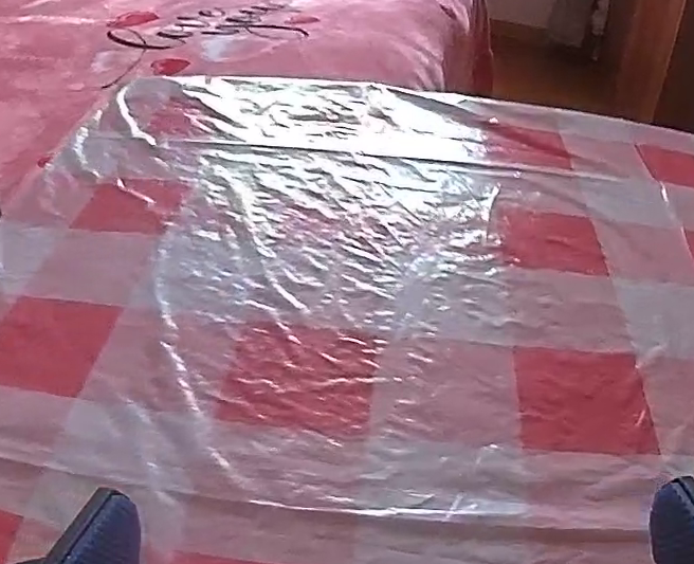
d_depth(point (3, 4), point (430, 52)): 20.2 cm
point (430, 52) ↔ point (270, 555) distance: 82.7 cm
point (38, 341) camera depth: 25.8 cm
